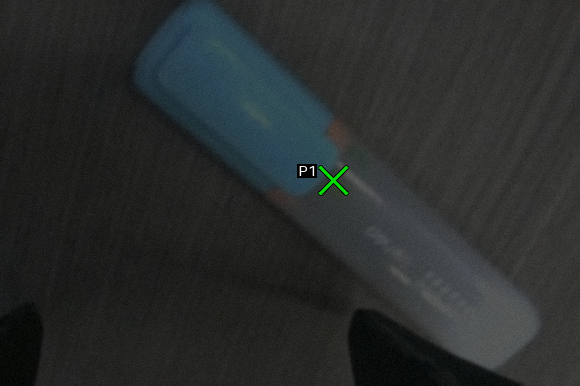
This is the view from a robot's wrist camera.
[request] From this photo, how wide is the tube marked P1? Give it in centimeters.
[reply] ~2.3 cm.
